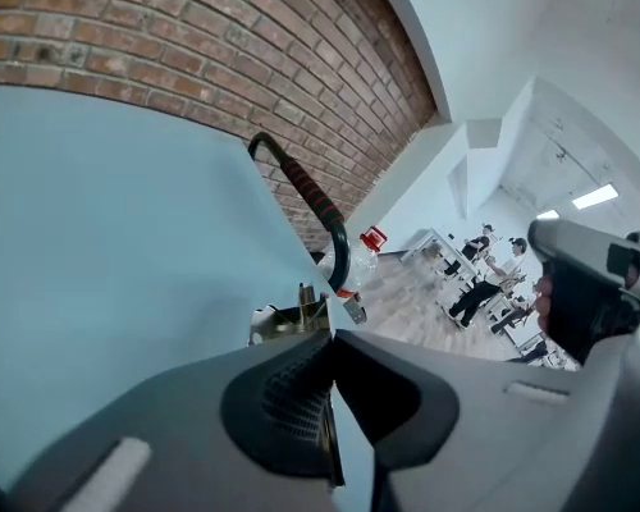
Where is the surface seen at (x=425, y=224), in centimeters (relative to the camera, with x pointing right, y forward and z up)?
(156.3, 259.1, 44.3)

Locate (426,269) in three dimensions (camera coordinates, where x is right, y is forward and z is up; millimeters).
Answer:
(2095, 3496, -299)

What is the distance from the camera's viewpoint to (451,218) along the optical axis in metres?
3.329

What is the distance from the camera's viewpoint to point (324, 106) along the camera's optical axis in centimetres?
57.0

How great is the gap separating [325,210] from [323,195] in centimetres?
3.5

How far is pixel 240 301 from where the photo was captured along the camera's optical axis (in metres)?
0.207

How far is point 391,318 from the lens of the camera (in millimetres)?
1682

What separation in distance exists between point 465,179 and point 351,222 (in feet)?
5.021

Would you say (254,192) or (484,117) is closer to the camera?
(254,192)

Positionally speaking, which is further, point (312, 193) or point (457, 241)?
point (457, 241)

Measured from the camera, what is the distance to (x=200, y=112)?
39.6cm

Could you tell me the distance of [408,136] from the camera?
910 millimetres

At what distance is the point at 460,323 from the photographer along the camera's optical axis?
260.4 cm

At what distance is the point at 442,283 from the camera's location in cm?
351.3

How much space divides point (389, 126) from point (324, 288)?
90.8 cm

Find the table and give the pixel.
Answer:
(74, 229)

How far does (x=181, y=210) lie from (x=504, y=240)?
16.578 feet

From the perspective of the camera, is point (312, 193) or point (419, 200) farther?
point (419, 200)
